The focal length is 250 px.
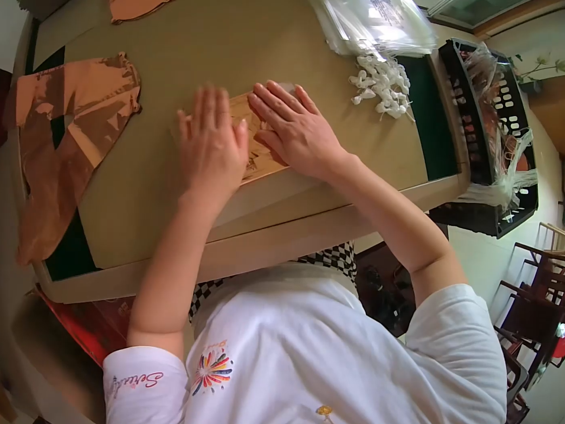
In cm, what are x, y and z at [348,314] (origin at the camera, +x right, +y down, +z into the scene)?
(8.4, 12.5, 28.2)

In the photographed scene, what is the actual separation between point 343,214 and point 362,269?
52.1cm

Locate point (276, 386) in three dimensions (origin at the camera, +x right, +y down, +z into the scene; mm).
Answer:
(-3, 178, 208)

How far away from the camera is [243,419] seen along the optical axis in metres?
0.169

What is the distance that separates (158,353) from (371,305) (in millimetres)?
766

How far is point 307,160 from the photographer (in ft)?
1.053

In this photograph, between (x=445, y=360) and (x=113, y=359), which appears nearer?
(x=445, y=360)

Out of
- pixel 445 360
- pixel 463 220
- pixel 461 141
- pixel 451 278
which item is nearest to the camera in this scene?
pixel 445 360

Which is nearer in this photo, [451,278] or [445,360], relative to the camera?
[445,360]

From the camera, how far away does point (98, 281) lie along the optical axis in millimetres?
310

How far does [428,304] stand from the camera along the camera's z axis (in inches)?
9.10

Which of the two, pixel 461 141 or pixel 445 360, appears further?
pixel 461 141

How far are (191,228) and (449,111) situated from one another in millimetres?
520

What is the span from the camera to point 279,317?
0.309 meters

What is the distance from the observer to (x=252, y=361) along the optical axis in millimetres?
237

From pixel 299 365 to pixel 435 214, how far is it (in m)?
0.576

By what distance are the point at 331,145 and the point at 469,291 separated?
255 mm

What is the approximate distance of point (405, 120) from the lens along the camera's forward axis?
1.247 feet

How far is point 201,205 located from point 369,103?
12.06 inches

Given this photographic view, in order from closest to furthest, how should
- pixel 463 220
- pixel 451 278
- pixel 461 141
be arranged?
pixel 451 278 → pixel 461 141 → pixel 463 220

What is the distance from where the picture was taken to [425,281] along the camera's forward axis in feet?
0.915

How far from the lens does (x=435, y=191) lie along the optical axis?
408 mm

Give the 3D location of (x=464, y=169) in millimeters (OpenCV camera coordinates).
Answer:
(388, -92, 415)
